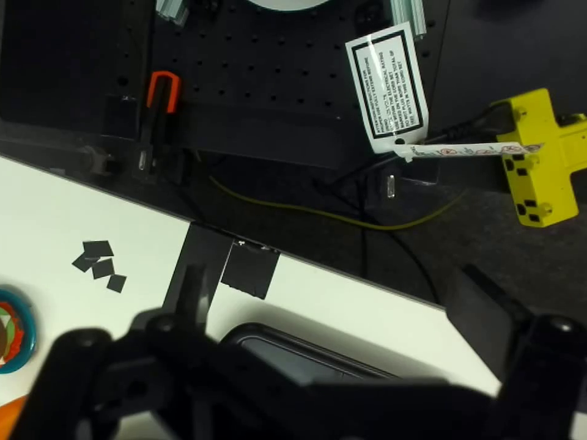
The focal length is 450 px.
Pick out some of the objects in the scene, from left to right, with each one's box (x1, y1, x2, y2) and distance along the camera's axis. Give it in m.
black square piece: [83, 240, 114, 259]; 0.495 m
black square piece: [92, 258, 115, 279]; 0.494 m
black square piece: [107, 274, 127, 293]; 0.493 m
orange and black clamp: [133, 71, 181, 183]; 0.428 m
white warning label: [347, 23, 428, 153]; 0.355 m

